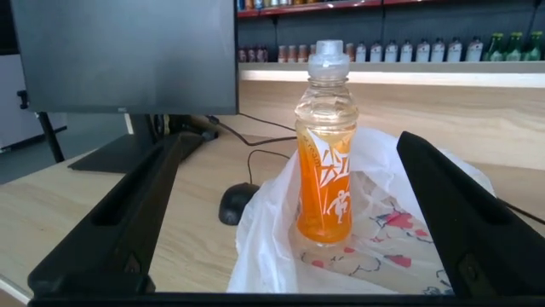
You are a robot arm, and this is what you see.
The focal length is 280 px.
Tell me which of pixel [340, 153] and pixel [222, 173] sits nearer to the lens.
pixel [340, 153]
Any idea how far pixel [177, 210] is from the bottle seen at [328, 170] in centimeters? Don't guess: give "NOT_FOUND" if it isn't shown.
26.6 centimetres
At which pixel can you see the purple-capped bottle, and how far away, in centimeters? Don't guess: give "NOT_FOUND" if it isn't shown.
NOT_FOUND
